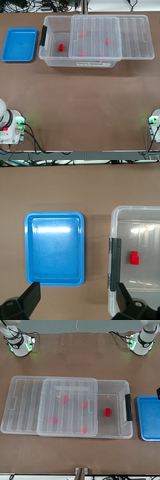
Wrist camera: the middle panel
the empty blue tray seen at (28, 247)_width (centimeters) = 27
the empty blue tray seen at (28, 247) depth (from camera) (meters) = 0.58
